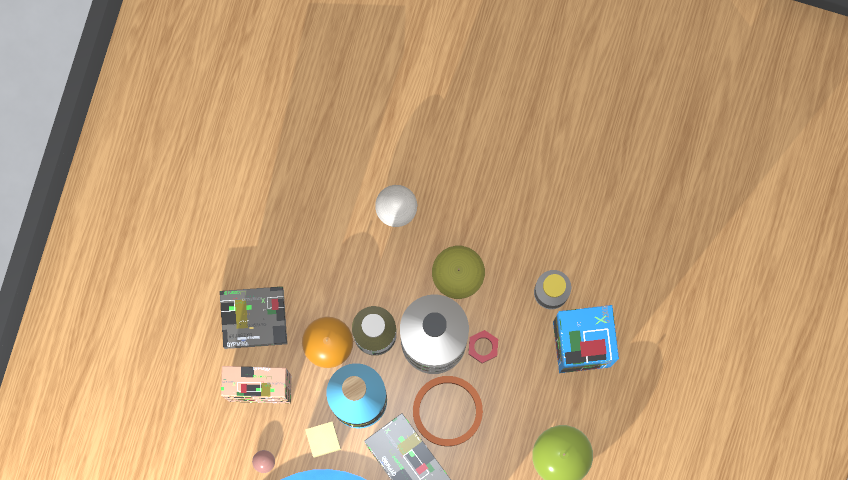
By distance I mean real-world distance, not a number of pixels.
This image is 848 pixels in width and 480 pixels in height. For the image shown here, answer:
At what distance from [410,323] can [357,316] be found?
157mm

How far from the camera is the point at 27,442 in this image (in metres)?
4.078

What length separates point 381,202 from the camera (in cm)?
406.2

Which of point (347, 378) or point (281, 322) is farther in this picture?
point (281, 322)

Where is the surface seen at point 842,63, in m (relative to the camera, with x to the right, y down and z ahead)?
(0.569, -0.240, 4.131)

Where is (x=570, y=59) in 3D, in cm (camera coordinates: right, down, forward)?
(19.9, -24.5, 413.1)

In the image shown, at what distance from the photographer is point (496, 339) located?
13.360 feet

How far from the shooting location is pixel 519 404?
13.397 feet

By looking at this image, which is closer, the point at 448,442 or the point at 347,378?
the point at 347,378

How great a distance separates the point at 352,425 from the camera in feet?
13.123

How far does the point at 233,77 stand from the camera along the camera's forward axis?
13.546 ft

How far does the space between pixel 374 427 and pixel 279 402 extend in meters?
0.133

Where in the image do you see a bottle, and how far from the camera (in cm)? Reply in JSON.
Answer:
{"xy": [434, 333], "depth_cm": 378.2}

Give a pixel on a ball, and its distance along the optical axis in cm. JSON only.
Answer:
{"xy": [396, 205], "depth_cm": 405.4}

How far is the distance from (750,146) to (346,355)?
24.32 inches

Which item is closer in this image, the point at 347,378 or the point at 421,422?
the point at 347,378

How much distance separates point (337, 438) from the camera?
4052 mm

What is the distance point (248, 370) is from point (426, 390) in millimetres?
274

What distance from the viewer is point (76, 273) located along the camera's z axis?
410.1 centimetres
